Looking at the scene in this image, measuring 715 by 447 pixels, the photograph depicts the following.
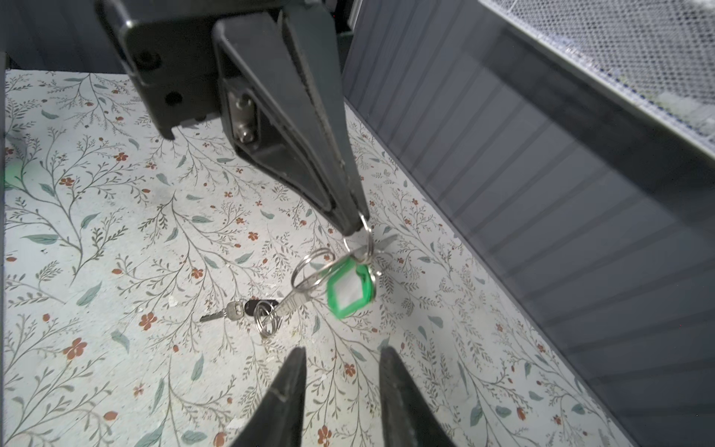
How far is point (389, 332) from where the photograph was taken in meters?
0.401

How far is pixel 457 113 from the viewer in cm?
57.7

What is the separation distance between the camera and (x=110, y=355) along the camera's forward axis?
277 millimetres

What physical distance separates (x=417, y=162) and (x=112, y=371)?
2.267 feet

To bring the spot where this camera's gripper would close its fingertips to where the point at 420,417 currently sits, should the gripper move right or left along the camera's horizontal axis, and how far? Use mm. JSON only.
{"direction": "right", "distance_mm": 20}

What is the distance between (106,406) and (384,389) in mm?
331

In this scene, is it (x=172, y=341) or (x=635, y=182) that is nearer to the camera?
(x=172, y=341)

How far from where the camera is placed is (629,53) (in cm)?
30.7

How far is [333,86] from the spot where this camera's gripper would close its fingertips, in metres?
0.099

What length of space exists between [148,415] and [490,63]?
2.407ft

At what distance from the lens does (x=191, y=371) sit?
0.293 meters

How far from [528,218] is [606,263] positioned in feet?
0.435

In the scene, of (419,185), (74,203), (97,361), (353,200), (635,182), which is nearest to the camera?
(353,200)

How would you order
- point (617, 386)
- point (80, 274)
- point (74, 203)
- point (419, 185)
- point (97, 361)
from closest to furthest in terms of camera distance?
point (97, 361), point (80, 274), point (74, 203), point (617, 386), point (419, 185)

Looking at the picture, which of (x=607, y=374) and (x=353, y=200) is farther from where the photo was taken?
(x=607, y=374)

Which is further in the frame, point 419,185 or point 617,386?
point 419,185

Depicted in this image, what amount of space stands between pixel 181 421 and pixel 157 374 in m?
0.056

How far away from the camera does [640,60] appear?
0.296m

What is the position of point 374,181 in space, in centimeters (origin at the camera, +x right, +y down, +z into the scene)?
(7.4, -8.3, 61.6)

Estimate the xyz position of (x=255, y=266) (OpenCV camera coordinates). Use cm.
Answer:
(-13.9, 7.1, 39.2)

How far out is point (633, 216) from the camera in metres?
0.396

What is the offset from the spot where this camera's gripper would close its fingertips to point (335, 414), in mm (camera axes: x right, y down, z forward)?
(-10, 181, 220)

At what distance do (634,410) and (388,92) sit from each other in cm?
81.6

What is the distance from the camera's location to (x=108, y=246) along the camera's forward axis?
339mm

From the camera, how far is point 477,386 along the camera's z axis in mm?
400

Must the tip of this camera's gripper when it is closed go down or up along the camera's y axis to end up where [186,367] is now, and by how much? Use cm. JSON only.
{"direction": "down", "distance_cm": 11.3}

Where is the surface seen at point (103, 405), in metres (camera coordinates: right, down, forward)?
(-0.244, 0.179, 0.254)
